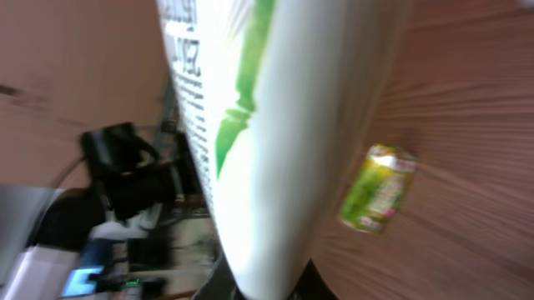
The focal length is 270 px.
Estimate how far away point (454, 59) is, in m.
0.381
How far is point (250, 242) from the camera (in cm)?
6.7
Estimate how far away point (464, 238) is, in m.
0.326
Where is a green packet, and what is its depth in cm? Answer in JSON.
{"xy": [379, 187], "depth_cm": 39.3}
